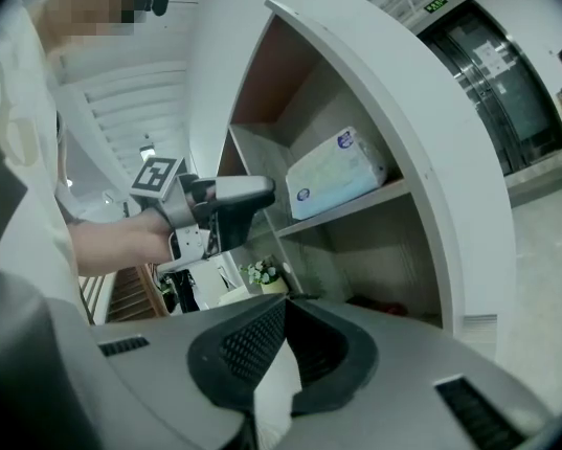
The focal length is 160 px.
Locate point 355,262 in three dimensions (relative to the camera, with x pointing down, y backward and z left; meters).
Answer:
(0.089, -0.345, -0.173)

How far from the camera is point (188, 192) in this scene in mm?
185

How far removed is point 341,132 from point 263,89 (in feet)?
0.660

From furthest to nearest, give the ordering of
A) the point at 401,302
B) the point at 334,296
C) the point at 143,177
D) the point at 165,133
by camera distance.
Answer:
the point at 165,133 > the point at 334,296 > the point at 401,302 > the point at 143,177

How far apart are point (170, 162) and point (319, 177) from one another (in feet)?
0.672

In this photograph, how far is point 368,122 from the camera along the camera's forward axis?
209 millimetres

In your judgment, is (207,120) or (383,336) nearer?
(383,336)

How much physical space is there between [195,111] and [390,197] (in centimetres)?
160.5

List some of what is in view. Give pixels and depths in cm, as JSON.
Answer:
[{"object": "pack", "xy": [336, 173], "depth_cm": 19.2}]

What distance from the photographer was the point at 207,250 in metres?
0.194

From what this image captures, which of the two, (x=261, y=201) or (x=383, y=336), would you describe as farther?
(x=261, y=201)

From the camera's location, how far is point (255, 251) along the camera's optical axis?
2.928 ft

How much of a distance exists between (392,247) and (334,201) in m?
0.173

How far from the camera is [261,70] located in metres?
0.206

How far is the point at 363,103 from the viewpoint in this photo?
102 mm

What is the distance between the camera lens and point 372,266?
31.1 centimetres

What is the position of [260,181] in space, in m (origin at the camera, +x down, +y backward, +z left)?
(-0.060, -0.214, 0.030)

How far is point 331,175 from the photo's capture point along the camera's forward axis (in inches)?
7.79
